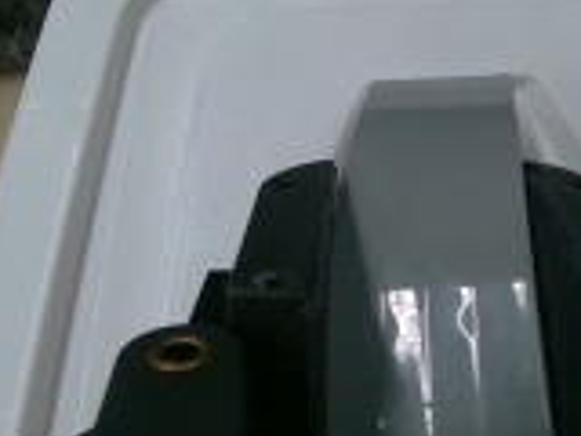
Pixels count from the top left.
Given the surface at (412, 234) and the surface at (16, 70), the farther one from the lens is the surface at (16, 70).
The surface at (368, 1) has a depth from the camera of 0.180 m.
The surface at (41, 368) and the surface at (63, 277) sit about 0.021 m from each other.
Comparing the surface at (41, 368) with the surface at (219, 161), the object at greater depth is the surface at (219, 161).
